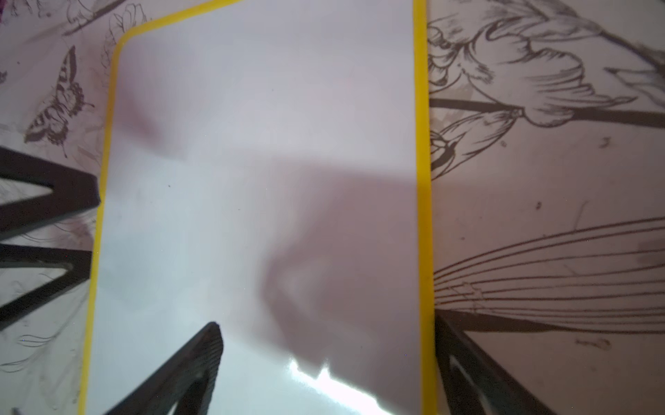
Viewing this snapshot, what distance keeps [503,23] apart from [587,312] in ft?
0.37

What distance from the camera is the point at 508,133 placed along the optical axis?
97mm

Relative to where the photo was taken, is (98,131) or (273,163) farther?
(98,131)

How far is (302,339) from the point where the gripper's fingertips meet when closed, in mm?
27

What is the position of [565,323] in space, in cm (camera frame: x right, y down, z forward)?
(8.9, 4.2, 8.6)

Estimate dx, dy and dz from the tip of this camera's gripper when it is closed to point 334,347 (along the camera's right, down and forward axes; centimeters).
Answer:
(0.3, 1.3, 1.6)

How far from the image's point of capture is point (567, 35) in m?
0.09

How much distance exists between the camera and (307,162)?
4.76 inches

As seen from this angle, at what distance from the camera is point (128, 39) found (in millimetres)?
175

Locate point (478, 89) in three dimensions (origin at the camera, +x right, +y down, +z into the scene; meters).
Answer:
(0.067, -0.047, 0.102)

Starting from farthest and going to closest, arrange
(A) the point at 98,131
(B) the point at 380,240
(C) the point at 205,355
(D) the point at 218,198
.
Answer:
(A) the point at 98,131
(D) the point at 218,198
(B) the point at 380,240
(C) the point at 205,355

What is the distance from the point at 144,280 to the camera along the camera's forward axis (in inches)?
5.79

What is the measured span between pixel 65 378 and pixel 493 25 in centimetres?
32.5

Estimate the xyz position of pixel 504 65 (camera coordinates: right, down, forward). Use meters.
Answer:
(0.076, -0.055, 0.100)

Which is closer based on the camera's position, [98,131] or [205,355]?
[205,355]

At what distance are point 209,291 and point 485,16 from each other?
188mm

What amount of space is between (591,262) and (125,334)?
24.1 cm

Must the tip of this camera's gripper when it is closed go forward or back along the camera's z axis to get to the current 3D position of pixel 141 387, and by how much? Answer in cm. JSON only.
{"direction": "back", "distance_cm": 3.1}

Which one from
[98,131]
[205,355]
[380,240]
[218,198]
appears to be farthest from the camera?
[98,131]

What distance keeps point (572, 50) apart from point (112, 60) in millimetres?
281

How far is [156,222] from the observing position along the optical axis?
0.15 metres

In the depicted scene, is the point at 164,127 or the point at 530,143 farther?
the point at 164,127

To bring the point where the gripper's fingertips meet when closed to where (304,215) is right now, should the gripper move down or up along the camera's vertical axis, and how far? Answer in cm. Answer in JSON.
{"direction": "up", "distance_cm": 4.5}

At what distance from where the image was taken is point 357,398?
10.5 centimetres

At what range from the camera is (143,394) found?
0.06m

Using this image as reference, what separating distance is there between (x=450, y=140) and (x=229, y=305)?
13.6 centimetres

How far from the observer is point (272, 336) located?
0.12 metres
